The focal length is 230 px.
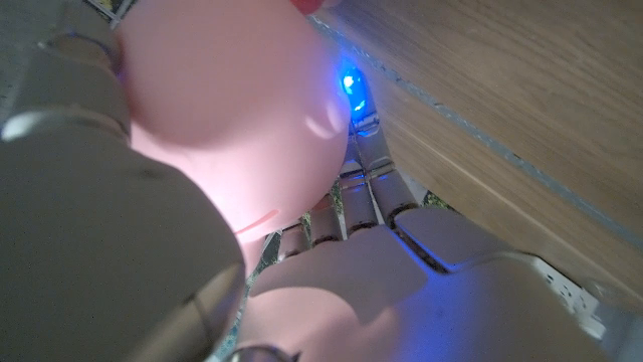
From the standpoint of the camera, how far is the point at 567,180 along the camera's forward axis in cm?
25.7

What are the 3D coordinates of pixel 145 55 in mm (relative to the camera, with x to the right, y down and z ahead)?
(-55, -38, 72)

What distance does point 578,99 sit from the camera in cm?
18.5

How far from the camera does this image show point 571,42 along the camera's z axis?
0.159 m

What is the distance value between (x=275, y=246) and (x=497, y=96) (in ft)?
1.542

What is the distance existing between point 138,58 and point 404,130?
1.271 ft

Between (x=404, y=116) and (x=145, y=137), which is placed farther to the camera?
(x=404, y=116)

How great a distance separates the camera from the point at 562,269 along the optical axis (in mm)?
435

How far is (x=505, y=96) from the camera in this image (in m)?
0.222

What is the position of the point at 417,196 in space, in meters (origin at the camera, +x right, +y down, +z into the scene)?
(0.245, 0.023, 0.547)

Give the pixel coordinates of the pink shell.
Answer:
[231,120]

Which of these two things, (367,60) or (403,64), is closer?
(403,64)

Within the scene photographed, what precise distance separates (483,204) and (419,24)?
346mm

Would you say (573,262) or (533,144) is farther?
(573,262)

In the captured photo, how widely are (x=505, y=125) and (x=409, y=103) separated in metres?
0.117

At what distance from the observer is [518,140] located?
25.4 centimetres

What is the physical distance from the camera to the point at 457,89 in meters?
0.252

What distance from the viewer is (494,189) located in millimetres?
362
